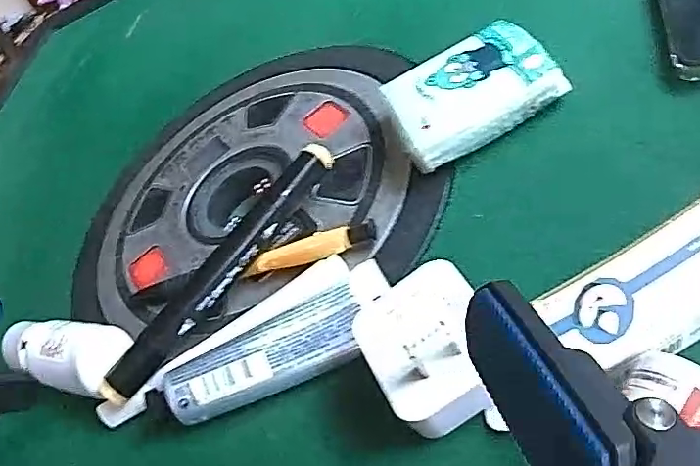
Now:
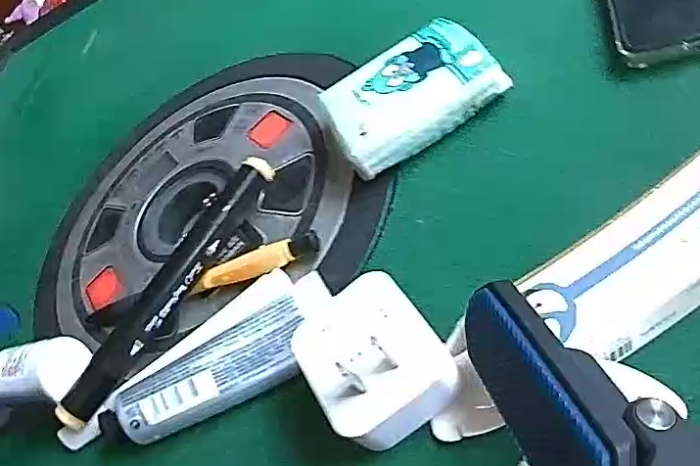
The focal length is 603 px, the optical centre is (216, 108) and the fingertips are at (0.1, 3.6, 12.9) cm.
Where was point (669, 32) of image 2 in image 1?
out of view
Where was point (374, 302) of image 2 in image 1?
[437, 290]
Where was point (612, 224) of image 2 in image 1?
[668, 225]
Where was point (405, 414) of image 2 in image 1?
[464, 401]
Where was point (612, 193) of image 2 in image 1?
[668, 196]
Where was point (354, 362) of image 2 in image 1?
[418, 347]
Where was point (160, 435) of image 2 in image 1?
[208, 415]
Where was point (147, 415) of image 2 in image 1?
[196, 395]
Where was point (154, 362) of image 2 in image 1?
[203, 342]
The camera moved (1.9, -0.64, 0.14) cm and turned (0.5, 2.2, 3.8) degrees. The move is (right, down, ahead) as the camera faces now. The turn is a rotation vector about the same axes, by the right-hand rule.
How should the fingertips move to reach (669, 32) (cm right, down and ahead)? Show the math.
Same point in image 1: out of view, so can't triangulate
Depth ≈ 19.3 cm
Right of the camera ≈ 18.4 cm
Down from the camera ≈ -3.1 cm
From the fingertips = (right, down, depth) − fingertips = (18.4, -3.1, 19.3) − (0.1, 3.6, 12.9) = (18.3, -6.7, 6.4) cm
If I closed now, would that point be between the fingertips? no
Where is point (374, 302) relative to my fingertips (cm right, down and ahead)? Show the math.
Same point in image 1: (437, 290)
Lens distortion: too large to triangulate
Depth ≈ 18.4 cm
Right of the camera ≈ 5.1 cm
Down from the camera ≈ 6.3 cm
From the fingertips = (right, down, depth) − fingertips = (5.1, 6.3, 18.4) − (0.1, 3.6, 12.9) = (5.0, 2.7, 5.5) cm
If I closed now, would that point be between the fingertips? no
